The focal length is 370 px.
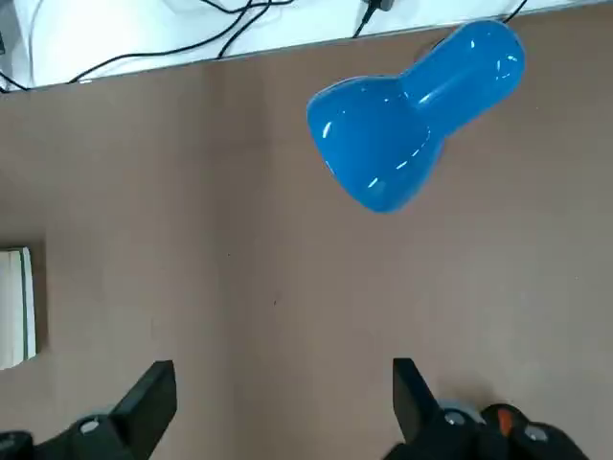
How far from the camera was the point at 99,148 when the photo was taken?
57.4cm

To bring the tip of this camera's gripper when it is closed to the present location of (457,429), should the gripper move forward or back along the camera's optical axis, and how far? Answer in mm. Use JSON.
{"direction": "back", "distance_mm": 65}

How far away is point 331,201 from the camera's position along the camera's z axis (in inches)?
22.00

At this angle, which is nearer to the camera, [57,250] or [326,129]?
[326,129]

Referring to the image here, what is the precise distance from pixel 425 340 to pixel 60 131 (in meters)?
0.647

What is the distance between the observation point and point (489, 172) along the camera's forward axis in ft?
1.808

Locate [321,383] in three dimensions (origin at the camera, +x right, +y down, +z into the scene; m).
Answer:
(0.020, 0.227, 0.553)

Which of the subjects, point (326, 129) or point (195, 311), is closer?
point (326, 129)

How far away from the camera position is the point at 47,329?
0.569m

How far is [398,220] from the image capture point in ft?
1.819

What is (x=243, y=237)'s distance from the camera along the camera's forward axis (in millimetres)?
562

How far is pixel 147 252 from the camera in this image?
56.7cm

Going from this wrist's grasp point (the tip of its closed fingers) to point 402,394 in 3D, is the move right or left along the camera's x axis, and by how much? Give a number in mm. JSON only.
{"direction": "right", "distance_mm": 40}

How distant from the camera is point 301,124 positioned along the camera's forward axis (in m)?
0.564

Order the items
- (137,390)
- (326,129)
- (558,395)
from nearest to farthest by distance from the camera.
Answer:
(137,390)
(326,129)
(558,395)

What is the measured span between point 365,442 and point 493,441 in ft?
1.722

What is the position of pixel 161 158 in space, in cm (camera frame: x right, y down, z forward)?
(-22.6, -11.3, 57.0)

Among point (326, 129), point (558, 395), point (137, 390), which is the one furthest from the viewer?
point (558, 395)

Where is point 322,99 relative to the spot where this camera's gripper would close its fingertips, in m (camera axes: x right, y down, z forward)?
(0.019, -0.146, 0.099)

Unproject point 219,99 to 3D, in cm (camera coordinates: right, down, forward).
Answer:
(-13.5, -20.4, 56.9)

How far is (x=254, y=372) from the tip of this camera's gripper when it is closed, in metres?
0.437

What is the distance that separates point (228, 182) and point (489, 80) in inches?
16.17

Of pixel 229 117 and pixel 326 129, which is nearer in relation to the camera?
pixel 326 129

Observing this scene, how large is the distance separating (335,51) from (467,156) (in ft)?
0.842

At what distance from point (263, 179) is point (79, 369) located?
0.408m

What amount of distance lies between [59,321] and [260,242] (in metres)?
0.335

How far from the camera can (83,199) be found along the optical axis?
573 millimetres
